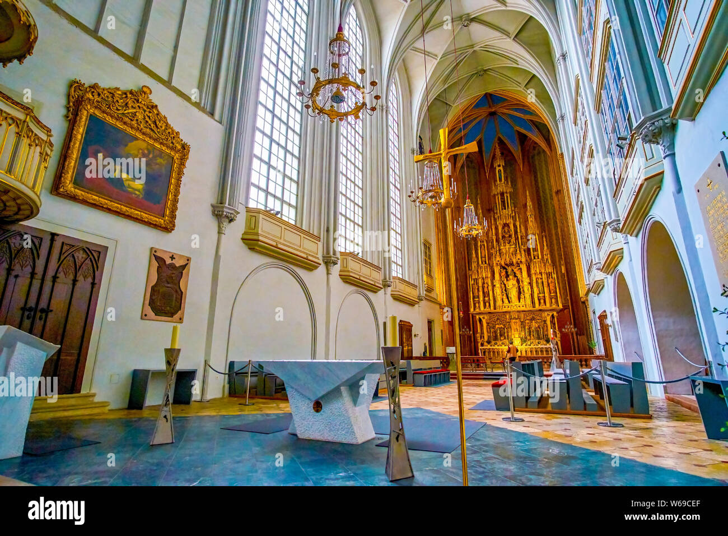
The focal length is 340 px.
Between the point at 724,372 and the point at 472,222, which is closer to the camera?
the point at 724,372

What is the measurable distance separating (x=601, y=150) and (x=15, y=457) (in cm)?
1156

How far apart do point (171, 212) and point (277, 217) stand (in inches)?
105

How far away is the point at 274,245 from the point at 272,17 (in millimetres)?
7115

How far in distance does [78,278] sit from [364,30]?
15.3 meters

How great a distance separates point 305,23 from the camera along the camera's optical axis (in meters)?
11.9

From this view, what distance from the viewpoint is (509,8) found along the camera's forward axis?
48.9 feet

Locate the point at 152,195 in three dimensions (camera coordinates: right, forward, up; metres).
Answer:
(-4.24, 6.82, 1.44)

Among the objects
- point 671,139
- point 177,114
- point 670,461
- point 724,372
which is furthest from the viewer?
point 177,114

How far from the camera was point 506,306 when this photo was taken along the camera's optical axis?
22.3m

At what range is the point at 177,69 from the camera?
7750 millimetres

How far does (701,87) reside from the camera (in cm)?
362

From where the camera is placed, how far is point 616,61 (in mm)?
6230

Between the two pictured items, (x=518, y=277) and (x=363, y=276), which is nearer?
(x=363, y=276)

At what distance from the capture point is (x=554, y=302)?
2133cm

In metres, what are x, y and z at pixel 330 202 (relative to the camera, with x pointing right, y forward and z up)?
(-1.14, 11.67, 2.25)

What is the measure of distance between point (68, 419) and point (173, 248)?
3.45 m

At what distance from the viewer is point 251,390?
7.74 metres

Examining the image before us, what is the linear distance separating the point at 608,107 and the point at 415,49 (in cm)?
1324

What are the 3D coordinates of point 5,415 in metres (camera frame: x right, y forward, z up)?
(-2.95, 2.81, -1.22)

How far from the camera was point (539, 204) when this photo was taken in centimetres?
2434
